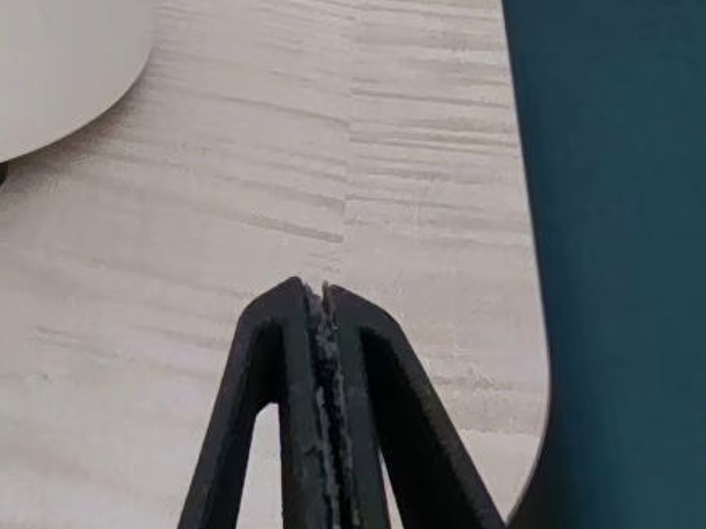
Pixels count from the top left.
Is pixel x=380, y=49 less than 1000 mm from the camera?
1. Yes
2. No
1
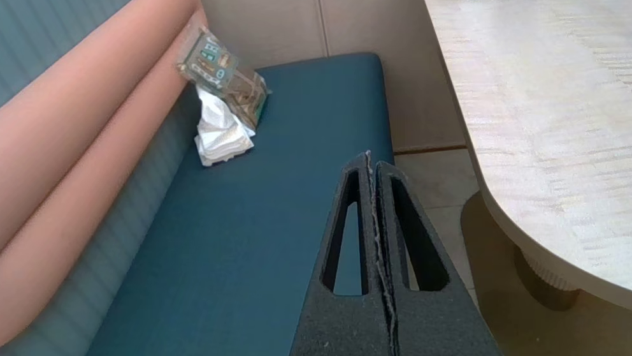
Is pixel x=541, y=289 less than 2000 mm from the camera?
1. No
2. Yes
2
